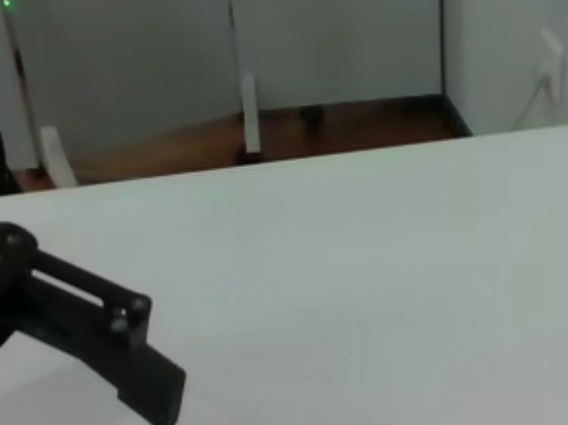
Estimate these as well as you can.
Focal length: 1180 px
1. Need to know how much deeper the spot at 382,63 is than the spot at 200,361. Give it in cm.
136.8 centimeters
2. Checking: how far is the spot at 508,192 from the spot at 382,63, in cm?
128.3 centimeters
3. Can you tell how far the spot at 318,400 is from the camera, in cm?
50.1 centimeters
4. Does the spot at 255,192 sit beyond the 100 centimeters mark from the camera? Yes or no?
No
5. What's the distance from my viewpoint to the spot at 508,192, in cm?
63.5 centimeters
